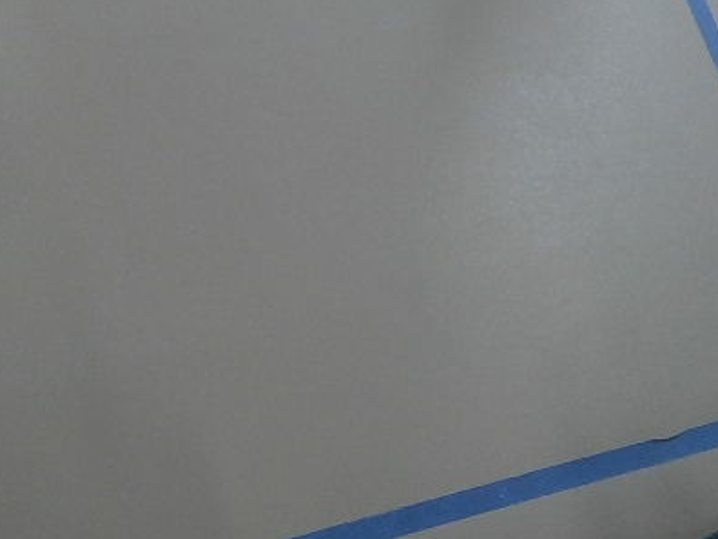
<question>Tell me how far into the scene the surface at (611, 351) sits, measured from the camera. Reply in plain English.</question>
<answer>I'd estimate 337 millimeters.</answer>
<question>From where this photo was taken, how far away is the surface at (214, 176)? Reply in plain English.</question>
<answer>It's 357 millimeters away.</answer>
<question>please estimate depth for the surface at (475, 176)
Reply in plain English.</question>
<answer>Depth: 363 millimeters.</answer>
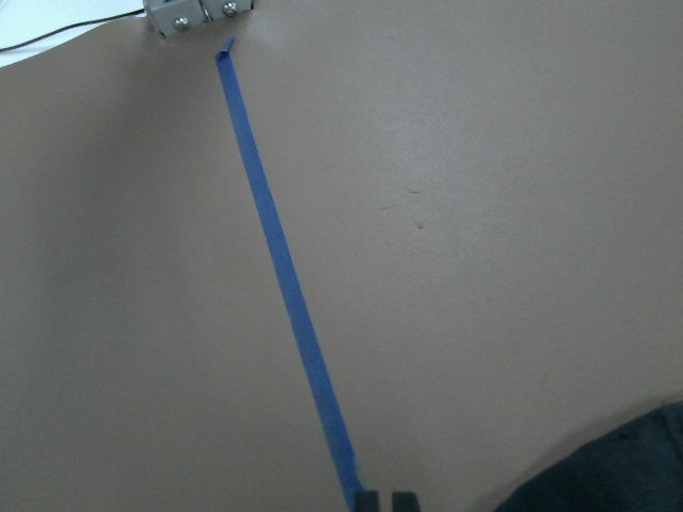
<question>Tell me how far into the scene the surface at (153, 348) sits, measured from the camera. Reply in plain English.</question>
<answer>I'd estimate 246 millimeters.</answer>
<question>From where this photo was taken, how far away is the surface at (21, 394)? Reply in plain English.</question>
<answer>It's 244 millimeters away.</answer>
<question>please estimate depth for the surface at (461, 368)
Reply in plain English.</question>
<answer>Depth: 228 millimeters.</answer>
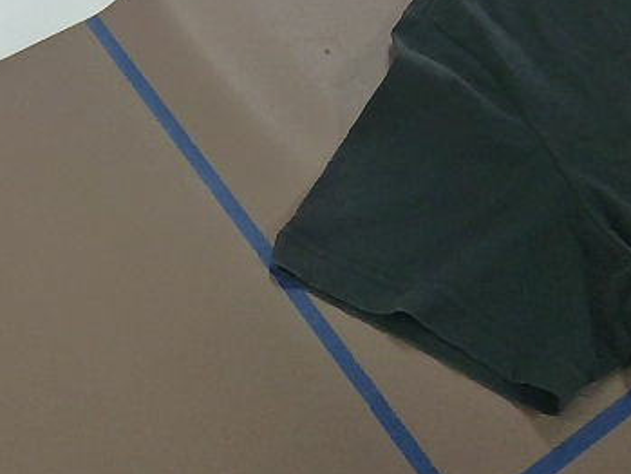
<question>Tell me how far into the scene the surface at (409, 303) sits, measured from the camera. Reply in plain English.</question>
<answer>I'd estimate 489 millimeters.</answer>
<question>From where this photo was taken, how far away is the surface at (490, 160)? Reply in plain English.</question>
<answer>It's 537 millimeters away.</answer>
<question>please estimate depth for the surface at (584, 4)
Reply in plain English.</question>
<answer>Depth: 599 millimeters.</answer>
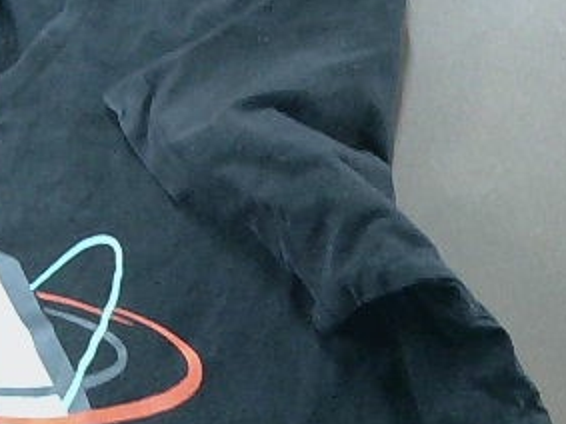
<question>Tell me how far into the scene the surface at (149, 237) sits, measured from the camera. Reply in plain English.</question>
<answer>I'd estimate 472 millimeters.</answer>
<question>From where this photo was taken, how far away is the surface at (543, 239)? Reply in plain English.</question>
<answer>It's 420 millimeters away.</answer>
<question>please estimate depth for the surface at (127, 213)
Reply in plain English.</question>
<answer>Depth: 480 millimeters.</answer>
